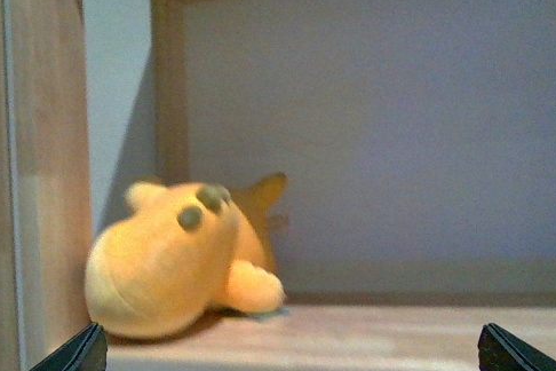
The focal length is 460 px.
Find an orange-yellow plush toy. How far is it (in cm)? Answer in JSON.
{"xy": [191, 251], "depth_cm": 31.1}
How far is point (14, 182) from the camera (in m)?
0.304
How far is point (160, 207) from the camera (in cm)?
32.3
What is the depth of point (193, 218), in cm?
31.1
